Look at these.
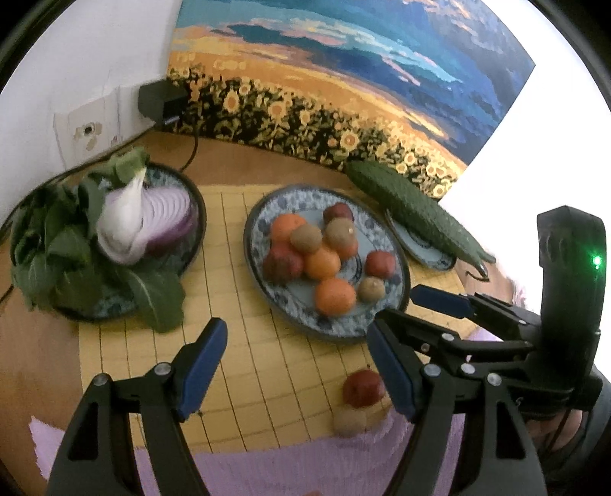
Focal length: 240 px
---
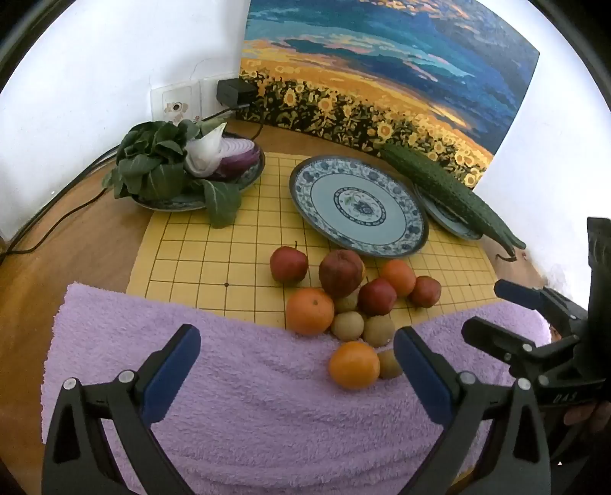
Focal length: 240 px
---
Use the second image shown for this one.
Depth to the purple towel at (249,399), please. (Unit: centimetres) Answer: 13.0
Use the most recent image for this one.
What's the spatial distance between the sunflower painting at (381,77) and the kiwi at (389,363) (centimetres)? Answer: 38.7
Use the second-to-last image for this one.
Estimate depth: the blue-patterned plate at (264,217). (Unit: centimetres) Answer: 21.6
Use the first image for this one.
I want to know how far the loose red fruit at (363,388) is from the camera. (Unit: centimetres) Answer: 14.4
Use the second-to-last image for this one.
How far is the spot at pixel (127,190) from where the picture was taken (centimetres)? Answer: 12.4
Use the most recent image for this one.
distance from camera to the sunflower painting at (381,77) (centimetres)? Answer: 26.3
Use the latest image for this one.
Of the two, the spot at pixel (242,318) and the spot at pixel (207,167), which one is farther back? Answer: spot at pixel (207,167)
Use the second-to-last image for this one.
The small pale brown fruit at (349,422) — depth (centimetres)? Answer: 13.2
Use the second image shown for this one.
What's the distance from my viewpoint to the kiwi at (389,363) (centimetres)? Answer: 14.6
